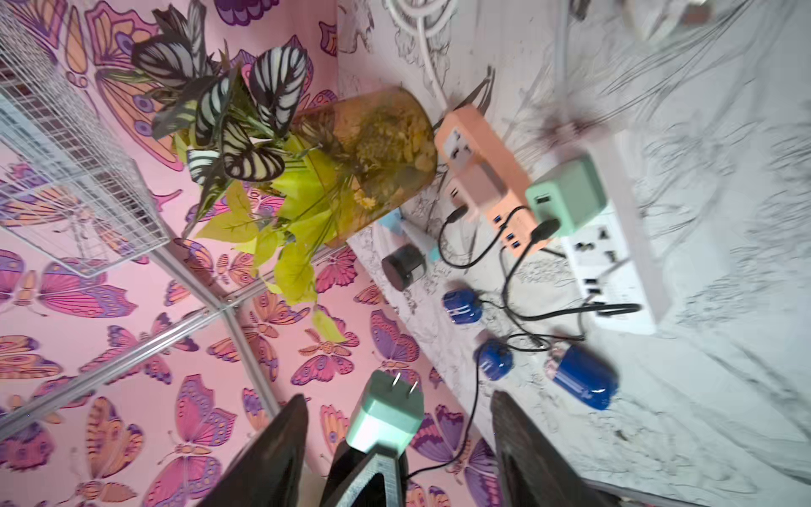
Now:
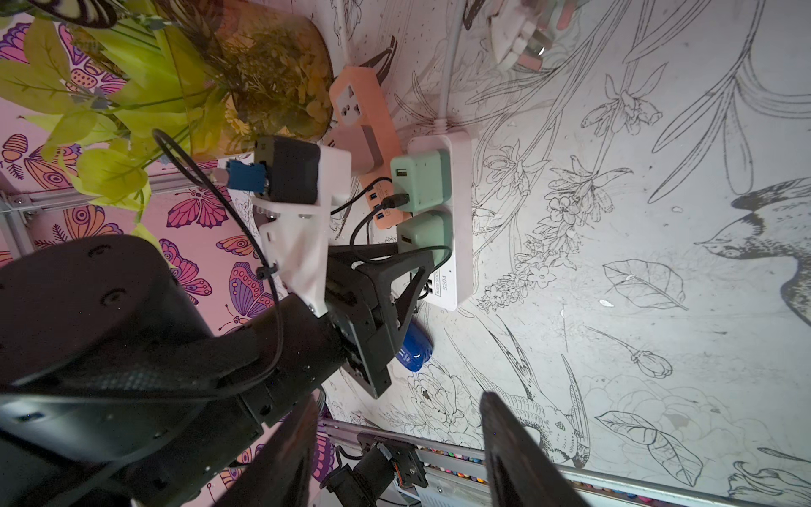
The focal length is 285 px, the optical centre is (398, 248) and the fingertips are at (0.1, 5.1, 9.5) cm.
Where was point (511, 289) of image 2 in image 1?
[735, 296]
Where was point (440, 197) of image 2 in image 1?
[596, 208]
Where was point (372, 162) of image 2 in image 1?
[496, 192]
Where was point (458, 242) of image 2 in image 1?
[632, 253]
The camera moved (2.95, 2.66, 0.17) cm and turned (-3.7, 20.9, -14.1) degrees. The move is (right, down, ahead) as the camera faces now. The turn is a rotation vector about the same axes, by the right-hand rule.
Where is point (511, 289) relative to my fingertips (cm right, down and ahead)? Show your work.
In image 1: (735, 296)
Lens distortion: small
With the camera's turn undone = (735, 296) rotated by (3.7, -20.9, 14.1) degrees = (541, 316)
Shift in x = 541 - 511 = 30 px
Pixels from centre = 541 - 398 = 143 px
Depth = (focal length * move right - pixels from centre * move ahead) / shift = (285 * 2.95 - 143 * 0.17) / 30 = (840.75 - 24.31) / 30 = 816.44 / 30 = 27.2 cm
Right of the camera ≈ 10.8 cm
Down from the camera ≈ 3.6 cm
Offset = (right, down, depth) - fingertips = (10.8, 3.6, 27.2) - (0.1, 5.1, 9.5) = (10.7, -1.5, 17.7) cm
Is that point where the fingertips would close? no
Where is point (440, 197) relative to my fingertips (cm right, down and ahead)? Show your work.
In image 1: (596, 208)
Lens distortion: small
With the camera's turn undone = (596, 208) rotated by (3.7, -20.9, 14.1) degrees = (475, 227)
Shift in x = 475 - 440 = 35 px
Pixels from centre = 475 - 398 = 77 px
Depth = (focal length * move right - pixels from centre * move ahead) / shift = (285 * 2.95 - 77 * 0.17) / 35 = (840.75 - 13.09) / 35 = 827.66 / 35 = 23.6 cm
Right of the camera ≈ 3.5 cm
Down from the camera ≈ -4.0 cm
Offset = (right, down, depth) - fingertips = (3.5, -4.0, 23.6) - (0.1, 5.1, 9.5) = (3.4, -9.1, 14.1) cm
Is that point where the fingertips would close? no
